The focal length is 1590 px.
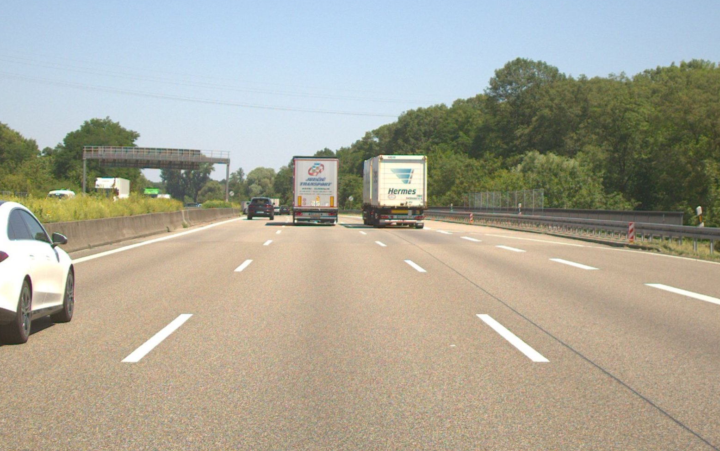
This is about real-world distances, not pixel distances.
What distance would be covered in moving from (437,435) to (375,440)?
15.9 inches

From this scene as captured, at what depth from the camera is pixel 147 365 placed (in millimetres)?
14452

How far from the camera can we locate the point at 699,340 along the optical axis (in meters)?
17.3

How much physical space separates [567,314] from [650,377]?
285 inches

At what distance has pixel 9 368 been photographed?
13923 mm

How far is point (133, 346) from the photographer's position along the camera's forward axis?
52.5ft

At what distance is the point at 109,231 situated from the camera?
49.8 m

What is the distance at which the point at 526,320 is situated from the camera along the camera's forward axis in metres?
19.8

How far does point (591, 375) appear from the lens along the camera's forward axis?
13.8 metres

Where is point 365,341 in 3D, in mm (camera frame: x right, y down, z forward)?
(57, 1216, 16818)

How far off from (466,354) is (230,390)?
3783mm

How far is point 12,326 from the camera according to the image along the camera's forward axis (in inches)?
590

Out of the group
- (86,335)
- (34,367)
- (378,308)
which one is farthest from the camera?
(378,308)

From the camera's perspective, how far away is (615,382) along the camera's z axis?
1322cm

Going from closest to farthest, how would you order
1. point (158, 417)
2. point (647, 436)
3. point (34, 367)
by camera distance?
point (647, 436) < point (158, 417) < point (34, 367)

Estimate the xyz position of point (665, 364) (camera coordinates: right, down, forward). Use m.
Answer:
(2.84, 1.28, 14.77)

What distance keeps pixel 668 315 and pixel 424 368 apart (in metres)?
7.44

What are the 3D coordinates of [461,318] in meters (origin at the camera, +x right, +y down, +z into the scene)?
(1.28, 1.17, 20.07)

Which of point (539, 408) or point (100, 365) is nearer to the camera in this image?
point (539, 408)

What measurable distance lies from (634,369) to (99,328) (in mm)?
6610

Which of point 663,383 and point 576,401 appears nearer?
point 576,401

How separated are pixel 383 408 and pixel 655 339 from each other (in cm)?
663

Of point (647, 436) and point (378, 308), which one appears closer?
point (647, 436)
